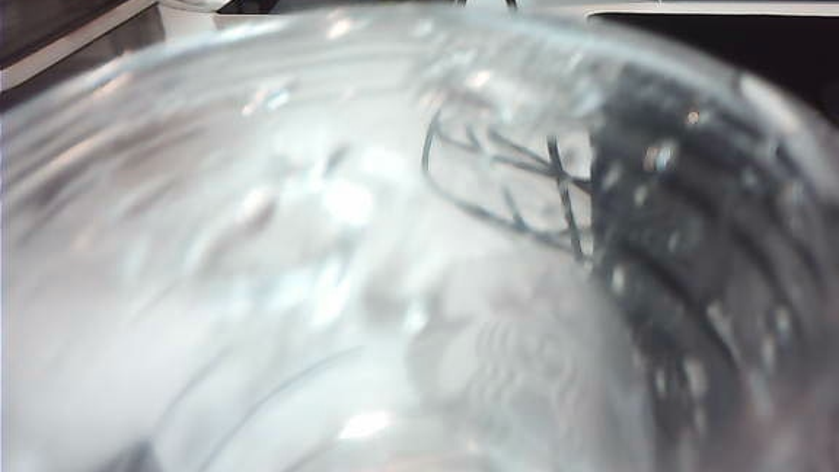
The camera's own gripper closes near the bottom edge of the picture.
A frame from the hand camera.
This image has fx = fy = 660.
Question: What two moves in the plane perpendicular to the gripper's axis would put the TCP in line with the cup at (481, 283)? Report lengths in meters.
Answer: 0.01 to the right, 0.08 down

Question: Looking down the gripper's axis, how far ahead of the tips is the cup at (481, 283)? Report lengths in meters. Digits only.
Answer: 0.14

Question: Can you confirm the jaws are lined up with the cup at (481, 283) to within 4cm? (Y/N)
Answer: N

